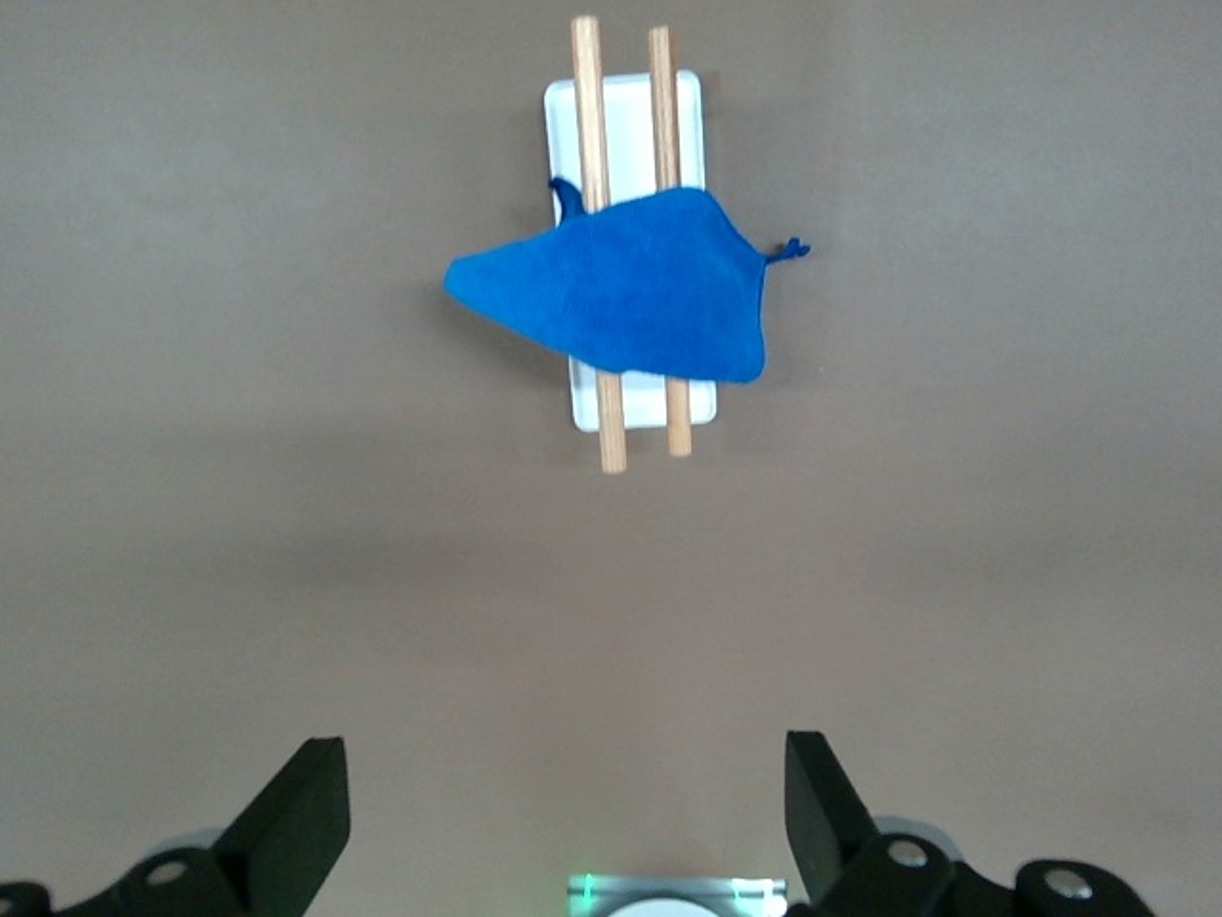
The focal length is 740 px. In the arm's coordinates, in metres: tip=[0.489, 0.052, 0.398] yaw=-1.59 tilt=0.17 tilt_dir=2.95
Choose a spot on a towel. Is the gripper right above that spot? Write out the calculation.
Towel: pixel (621, 287)
Spot straight below the gripper: (611, 456)
Gap right in the image ≈ 0.008 m
Gap up in the image ≈ 0.096 m
Image right, in the arm's axes = (cos(yaw), sin(yaw)) = (cos(-1.59), sin(-1.59)) = (-0.019, -1.000)
Image up, in the arm's axes = (-sin(yaw), cos(yaw)) = (1.000, -0.019)
Move = gap right * image right + gap up * image up = 0.008 * (-0.019, -1.000) + 0.096 * (1.000, -0.019) = (0.096, -0.010) m
Target = tip + move = (0.489, 0.052) + (0.096, -0.010) = (0.585, 0.042) m
Distance to move = sqrt(0.096^2 + (-0.010)^2) = 0.097 m
Lined up (within 0.02 m)? 0.097 >= 0.02, so no
